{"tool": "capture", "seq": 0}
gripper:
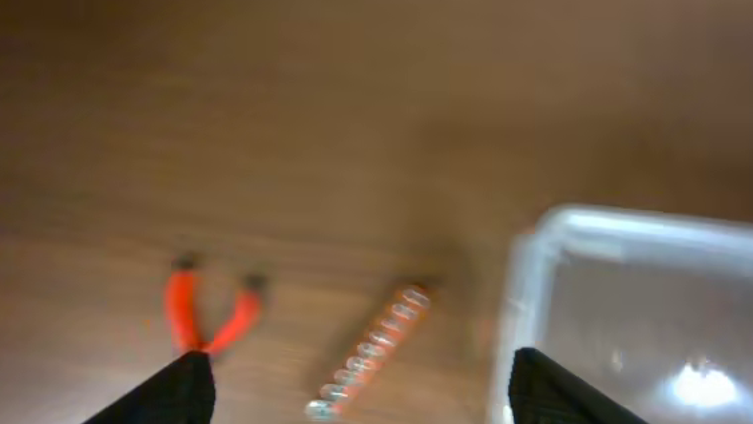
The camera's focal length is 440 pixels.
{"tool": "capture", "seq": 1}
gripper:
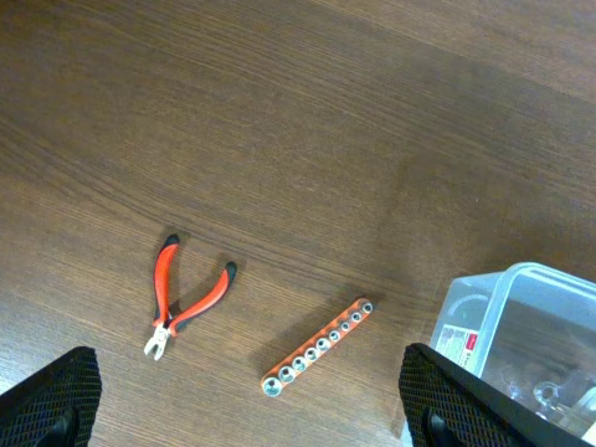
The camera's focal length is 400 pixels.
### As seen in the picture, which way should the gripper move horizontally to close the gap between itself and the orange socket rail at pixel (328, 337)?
Right.

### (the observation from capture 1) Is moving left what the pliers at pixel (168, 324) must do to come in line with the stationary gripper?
No.

